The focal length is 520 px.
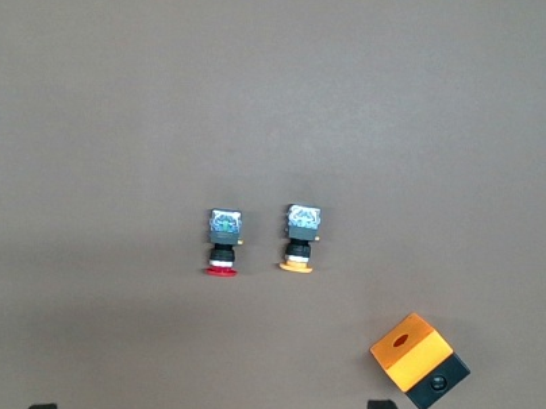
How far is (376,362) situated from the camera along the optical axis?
648mm

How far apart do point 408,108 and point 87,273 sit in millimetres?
430

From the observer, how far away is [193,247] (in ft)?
2.044

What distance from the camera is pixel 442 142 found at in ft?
2.075

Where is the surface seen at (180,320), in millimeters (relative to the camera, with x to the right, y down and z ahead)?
(-113, 142, 629)

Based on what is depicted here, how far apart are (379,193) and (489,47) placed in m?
0.213

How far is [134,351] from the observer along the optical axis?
62.8 centimetres

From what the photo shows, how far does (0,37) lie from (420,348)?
0.591m

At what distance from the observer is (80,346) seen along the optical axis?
0.623 metres

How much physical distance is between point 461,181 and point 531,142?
9.5cm

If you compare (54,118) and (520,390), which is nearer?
(54,118)

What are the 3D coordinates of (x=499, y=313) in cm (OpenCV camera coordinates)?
(27.9, 13.6, 65.3)

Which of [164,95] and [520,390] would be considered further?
[520,390]

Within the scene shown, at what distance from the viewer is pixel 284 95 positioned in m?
0.616

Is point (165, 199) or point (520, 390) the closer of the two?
point (165, 199)

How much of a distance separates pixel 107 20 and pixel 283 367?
18.21 inches

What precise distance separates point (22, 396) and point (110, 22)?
464mm

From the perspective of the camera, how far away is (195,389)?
63.6 centimetres

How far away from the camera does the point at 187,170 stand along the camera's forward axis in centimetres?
61.6

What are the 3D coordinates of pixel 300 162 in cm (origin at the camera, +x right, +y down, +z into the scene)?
(3.2, -4.9, 62.3)

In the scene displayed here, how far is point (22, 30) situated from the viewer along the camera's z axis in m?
0.592
